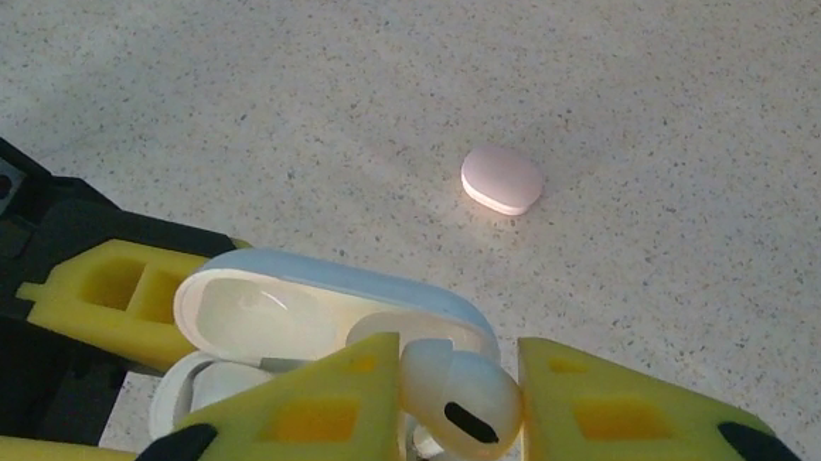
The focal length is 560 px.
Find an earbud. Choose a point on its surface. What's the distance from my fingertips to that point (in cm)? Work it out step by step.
Where the fingertips would meet: pixel (463, 365), depth ≈ 9.3 cm
Earbud: pixel (460, 395), depth ≈ 8.0 cm
Forward = object depth - fingertip depth = 8.0 - 9.3 = -1.3 cm
Right of the fingertips ≈ -0.1 cm
Down from the fingertips ≈ 0.0 cm
Distance = √(forward² + right² + down²) = √((-1.3)² + (-0.1)² + 0.0²) = 1.3 cm
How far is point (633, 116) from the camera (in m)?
0.445
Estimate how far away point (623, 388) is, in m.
0.071
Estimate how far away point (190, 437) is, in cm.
6.1
